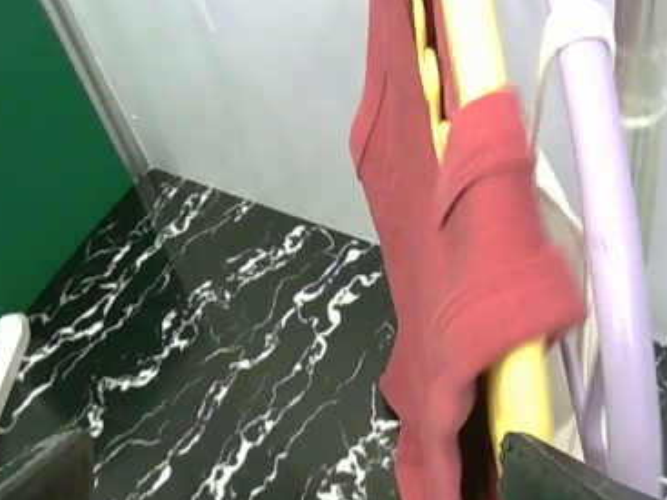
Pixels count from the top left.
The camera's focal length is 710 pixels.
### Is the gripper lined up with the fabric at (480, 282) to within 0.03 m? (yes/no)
No

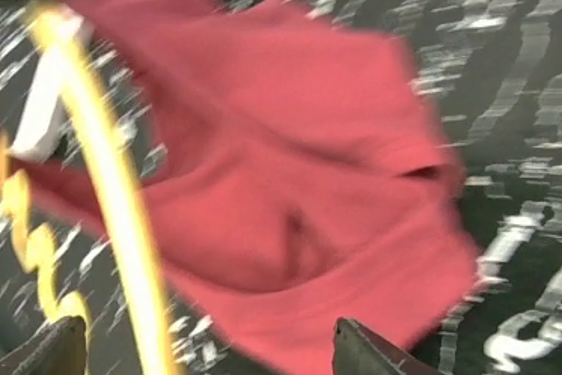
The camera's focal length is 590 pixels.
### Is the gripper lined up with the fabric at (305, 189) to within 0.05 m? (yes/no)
No

